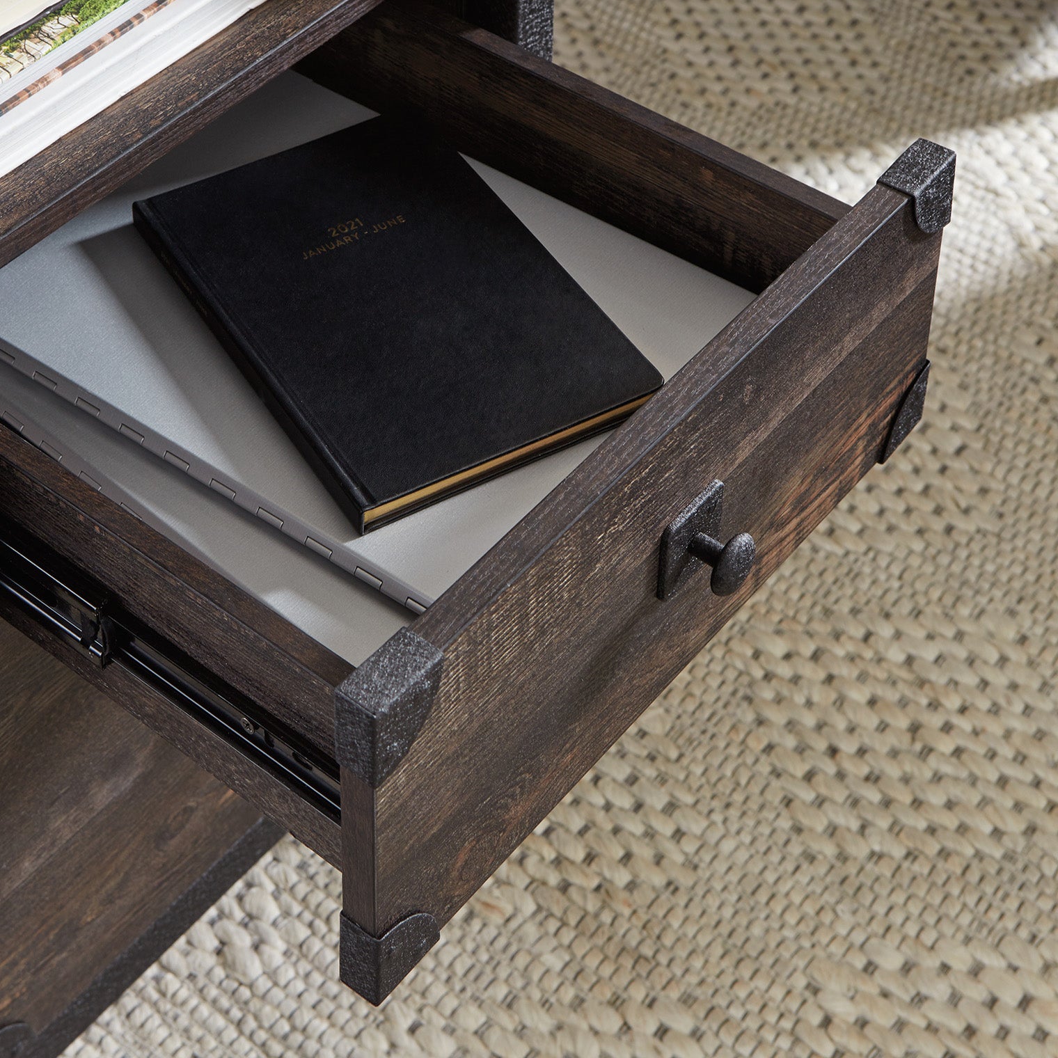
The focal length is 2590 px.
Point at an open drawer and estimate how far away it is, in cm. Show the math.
Pixel: (559, 571)
Edges: (167, 738), (952, 161)
Apparent size = √((952 - 167)² + (738 - 161)²) = 974 px
True size ≈ 42.5 cm
Depth = focal length · true size / apparent size = 2590 · 42.5 / 974 = 113.0 cm
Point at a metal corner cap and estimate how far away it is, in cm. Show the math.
Pixel: (385, 706)
Edges: (352, 772), (419, 636)
Apparent size = √((419 - 352)² + (772 - 636)²) = 152 px
True size ≈ 5.9 cm
Depth = focal length · true size / apparent size = 2590 · 5.9 / 152 = 100.5 cm
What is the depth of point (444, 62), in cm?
131.4
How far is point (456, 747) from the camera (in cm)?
105.9
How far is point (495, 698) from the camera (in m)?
1.065
